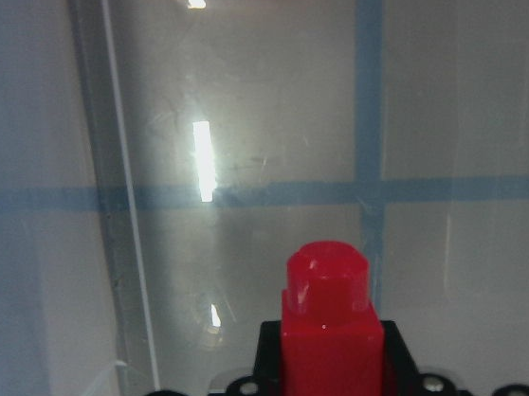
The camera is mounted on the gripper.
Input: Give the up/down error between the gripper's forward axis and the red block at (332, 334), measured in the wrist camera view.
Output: 0.8 inches up
